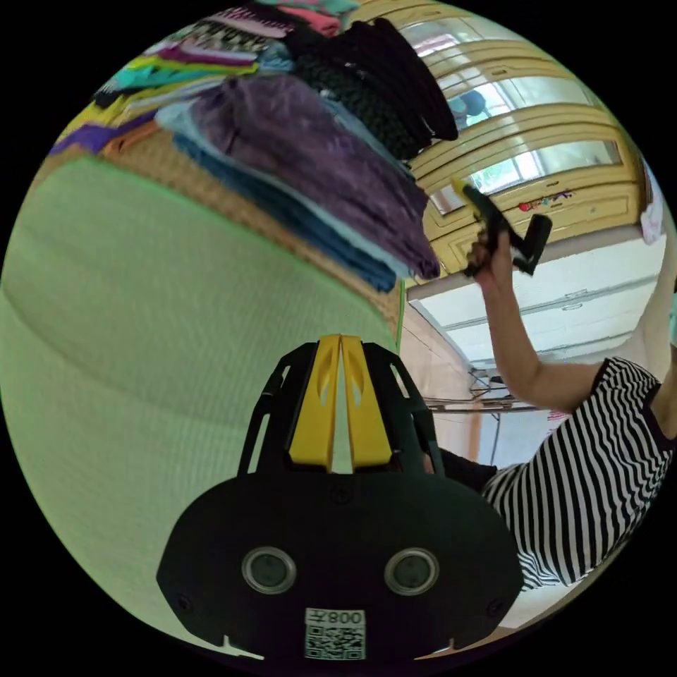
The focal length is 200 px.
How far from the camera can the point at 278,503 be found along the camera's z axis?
4.3cm

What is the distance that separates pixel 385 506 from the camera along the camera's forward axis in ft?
0.140

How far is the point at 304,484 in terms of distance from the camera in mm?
49

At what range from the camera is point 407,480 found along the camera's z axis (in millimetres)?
49

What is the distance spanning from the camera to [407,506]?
0.042 metres

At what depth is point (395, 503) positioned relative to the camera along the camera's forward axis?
0.043 m
